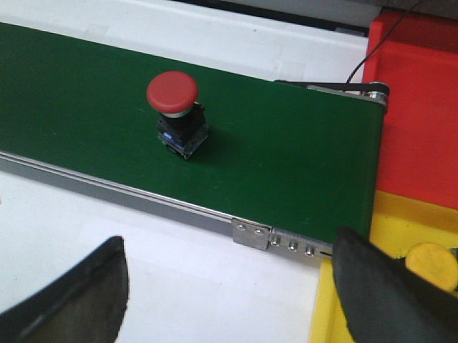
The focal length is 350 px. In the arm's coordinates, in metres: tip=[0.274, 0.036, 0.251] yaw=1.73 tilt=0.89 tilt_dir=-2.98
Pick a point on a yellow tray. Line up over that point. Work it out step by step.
Yellow tray: at (323, 309)
Where the gripper would land: (238, 329)
Gap right in the image ≈ 0.071 m
Gap up in the image ≈ 0.012 m
Image right, in the arm's axes = (cos(yaw), sin(yaw)) = (cos(1.73), sin(1.73)) = (-0.159, 0.987)
Image up, in the arm's axes = (-sin(yaw), cos(yaw)) = (-0.987, -0.159)
Move = gap right × image right + gap up × image up = 0.071 × (-0.159, 0.987) + 0.012 × (-0.987, -0.159) = (-0.023, 0.068) m
Target = tip + move = (0.274, 0.036) + (-0.023, 0.068) = (0.251, 0.104) m
Length of the move = √((-0.023)² + 0.068²) = 0.072 m
Lined up before moving (within 0.02 m)? 0.072 ≥ 0.02, so no
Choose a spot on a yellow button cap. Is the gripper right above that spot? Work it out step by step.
Yellow button cap: at (429, 261)
Where the gripper would land: (238, 329)
Gap right in the image ≈ 0.145 m
Gap up in the image ≈ 0.038 m
Image right, in the arm's axes = (cos(yaw), sin(yaw)) = (cos(1.73), sin(1.73)) = (-0.159, 0.987)
Image up, in the arm's axes = (-sin(yaw), cos(yaw)) = (-0.987, -0.159)
Move = gap right × image right + gap up × image up = 0.145 × (-0.159, 0.987) + 0.038 × (-0.987, -0.159) = (-0.061, 0.137) m
Target = tip + move = (0.274, 0.036) + (-0.061, 0.137) = (0.213, 0.173) m
Length of the move = √((-0.061)² + 0.137²) = 0.150 m
Lined up (within 0.02 m)? 0.150 ≥ 0.02, so no
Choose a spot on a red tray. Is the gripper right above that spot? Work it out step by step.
Red tray: at (422, 107)
Where the gripper would land: (238, 329)
Gap right in the image ≈ 0.223 m
Gap up in the image ≈ 0.233 m
Image right, in the arm's axes = (cos(yaw), sin(yaw)) = (cos(1.73), sin(1.73)) = (-0.159, 0.987)
Image up, in the arm's axes = (-sin(yaw), cos(yaw)) = (-0.987, -0.159)
Move = gap right × image right + gap up × image up = 0.223 × (-0.159, 0.987) + 0.233 × (-0.987, -0.159) = (-0.265, 0.183) m
Target = tip + move = (0.274, 0.036) + (-0.265, 0.183) = (0.009, 0.219) m
Length of the move = √((-0.265)² + 0.183²) = 0.322 m
Lined up (within 0.02 m)? 0.322 ≥ 0.02, so no
